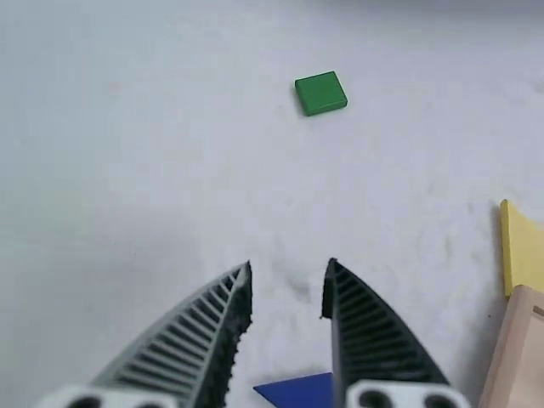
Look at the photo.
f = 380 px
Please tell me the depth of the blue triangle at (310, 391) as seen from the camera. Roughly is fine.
approx. 9 inches

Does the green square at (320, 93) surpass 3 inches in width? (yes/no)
no

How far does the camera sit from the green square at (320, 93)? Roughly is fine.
approx. 13 inches

